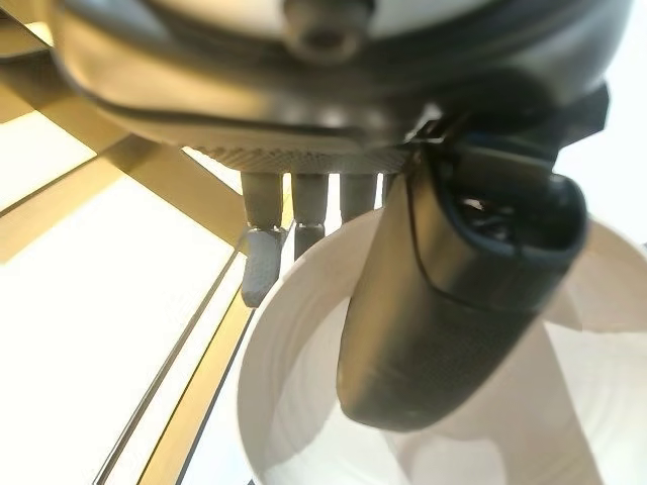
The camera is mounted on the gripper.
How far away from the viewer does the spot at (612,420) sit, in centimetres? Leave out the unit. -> 12
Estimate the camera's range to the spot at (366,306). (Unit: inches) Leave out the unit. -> 3
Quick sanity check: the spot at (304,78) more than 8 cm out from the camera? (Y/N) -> N
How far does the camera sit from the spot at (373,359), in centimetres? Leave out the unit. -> 7
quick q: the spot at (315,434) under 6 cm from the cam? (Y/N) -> N
